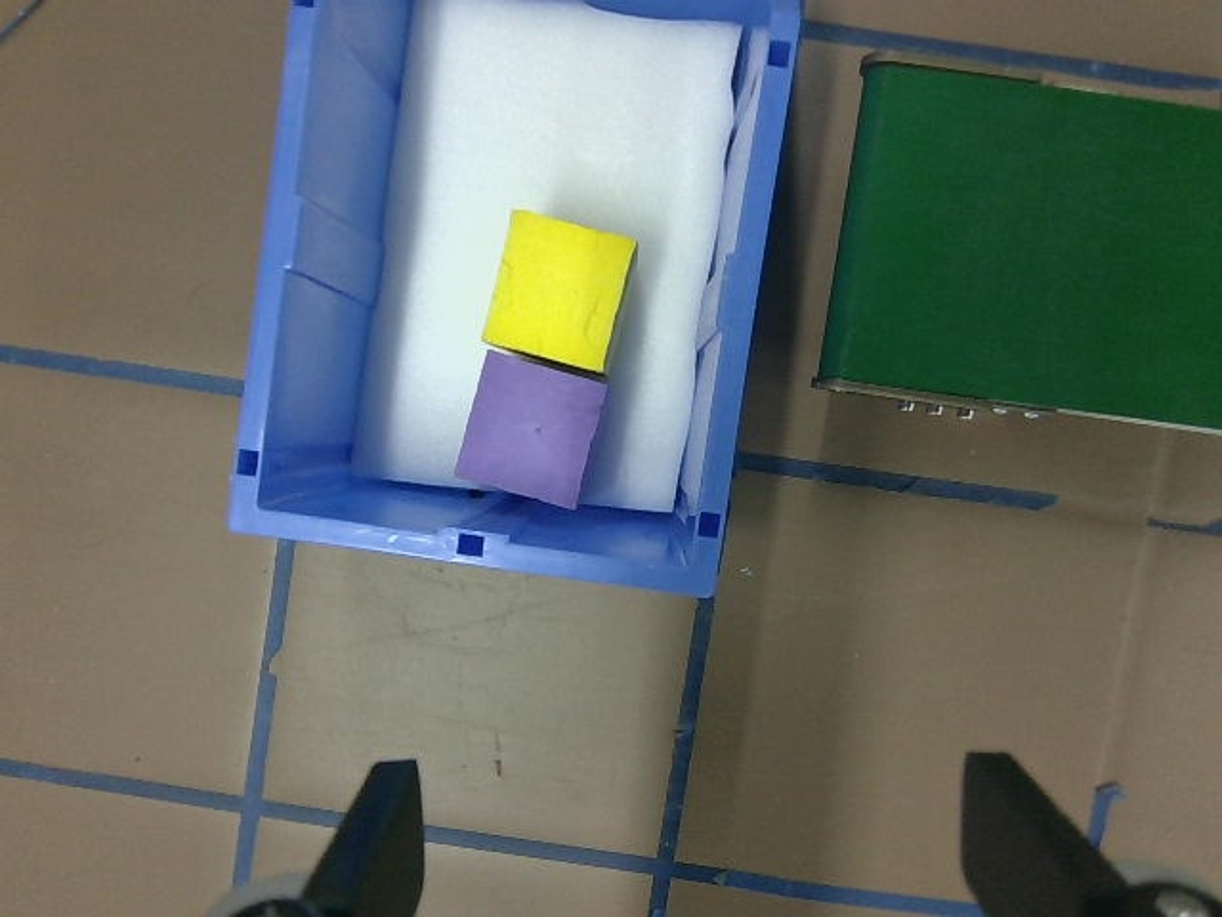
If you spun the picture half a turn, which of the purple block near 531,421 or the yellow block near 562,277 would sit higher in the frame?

the purple block

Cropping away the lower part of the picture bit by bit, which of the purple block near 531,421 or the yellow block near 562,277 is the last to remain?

the yellow block

